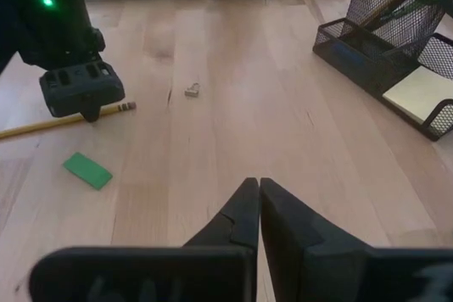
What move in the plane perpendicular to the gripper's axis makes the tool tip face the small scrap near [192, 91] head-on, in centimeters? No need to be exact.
It needs 6 centimetres left and 0 centimetres up.
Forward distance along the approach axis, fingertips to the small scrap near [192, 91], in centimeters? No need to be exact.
25 centimetres in the pointing direction.
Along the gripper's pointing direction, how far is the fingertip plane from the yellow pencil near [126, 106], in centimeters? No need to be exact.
I'd say 23 centimetres.
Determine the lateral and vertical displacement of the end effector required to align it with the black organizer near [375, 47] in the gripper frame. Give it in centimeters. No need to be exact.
Slide 18 centimetres right and 5 centimetres up.
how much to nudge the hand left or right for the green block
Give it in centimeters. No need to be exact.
About 16 centimetres left.
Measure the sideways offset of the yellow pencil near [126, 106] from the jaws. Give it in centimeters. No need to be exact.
It comes to 14 centimetres left.
